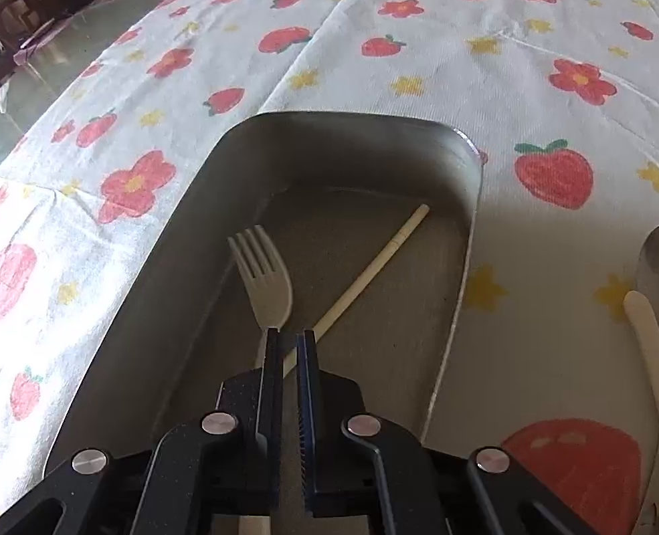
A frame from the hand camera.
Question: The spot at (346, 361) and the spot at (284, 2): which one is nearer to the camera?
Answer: The spot at (346, 361).

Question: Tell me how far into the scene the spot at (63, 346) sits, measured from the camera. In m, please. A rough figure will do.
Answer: 0.21 meters.

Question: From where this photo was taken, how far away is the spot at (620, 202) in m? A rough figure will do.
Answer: 0.19 meters.

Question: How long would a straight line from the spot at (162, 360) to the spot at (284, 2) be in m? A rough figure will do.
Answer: 0.41 meters.

